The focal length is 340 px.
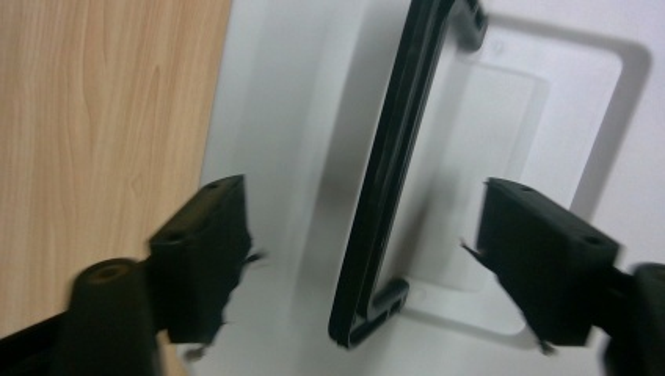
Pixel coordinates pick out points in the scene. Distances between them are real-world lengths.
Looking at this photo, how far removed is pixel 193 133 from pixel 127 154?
65 millimetres

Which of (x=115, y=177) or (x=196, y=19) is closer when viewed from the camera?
(x=196, y=19)

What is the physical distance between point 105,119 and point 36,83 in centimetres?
7.2

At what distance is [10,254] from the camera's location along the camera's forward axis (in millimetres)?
328

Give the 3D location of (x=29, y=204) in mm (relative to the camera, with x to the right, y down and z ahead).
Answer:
(-285, 15, 317)

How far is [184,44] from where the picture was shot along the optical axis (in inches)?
10.81

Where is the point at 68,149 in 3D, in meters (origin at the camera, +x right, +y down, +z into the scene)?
(-0.237, -0.035, 0.303)

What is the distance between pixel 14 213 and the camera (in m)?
0.32

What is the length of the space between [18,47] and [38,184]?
0.12m

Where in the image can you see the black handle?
(383,180)

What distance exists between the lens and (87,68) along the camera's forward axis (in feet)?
0.95

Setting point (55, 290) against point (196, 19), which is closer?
point (196, 19)

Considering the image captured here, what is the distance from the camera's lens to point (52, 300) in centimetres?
32.9

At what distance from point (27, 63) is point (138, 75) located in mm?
107

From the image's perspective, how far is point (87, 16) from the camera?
11.16 inches

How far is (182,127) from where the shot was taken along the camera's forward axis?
0.934ft

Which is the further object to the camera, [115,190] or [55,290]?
[55,290]

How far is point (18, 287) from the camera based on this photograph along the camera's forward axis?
332mm
